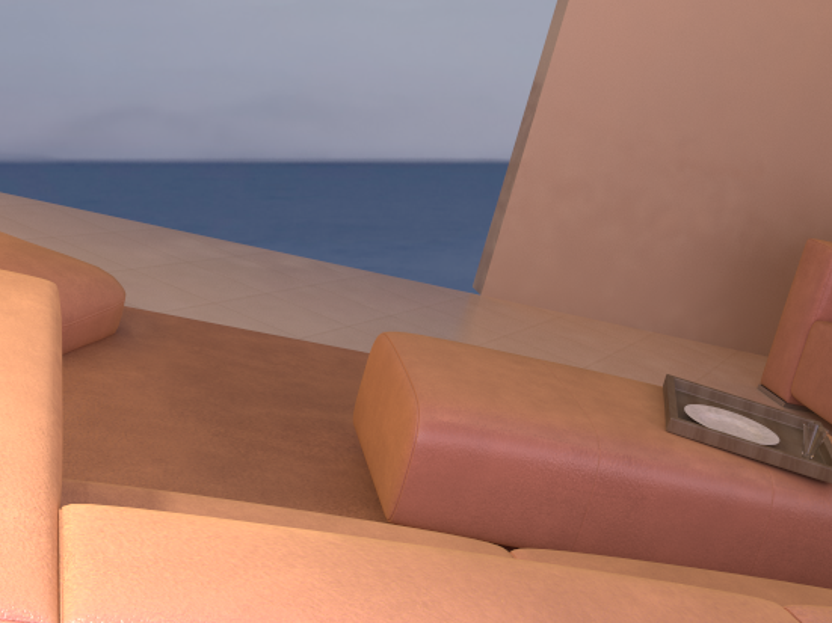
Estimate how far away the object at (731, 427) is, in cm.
327.2
